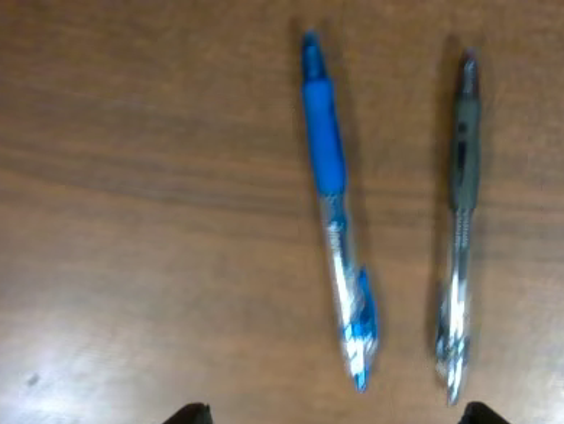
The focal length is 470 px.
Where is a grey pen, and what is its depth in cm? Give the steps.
Position in the image: (453, 332)
Endpoints: (448, 404), (475, 55)
Span in the image = √((475 - 448)² + (404 - 55)²) = 350 px
True span ≈ 14.5 cm
Depth = focal length × true span / span in the image = 470 × 14.5 / 350 = 19.5 cm
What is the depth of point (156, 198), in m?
0.188
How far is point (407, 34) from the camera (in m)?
0.169
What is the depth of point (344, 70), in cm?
17.3
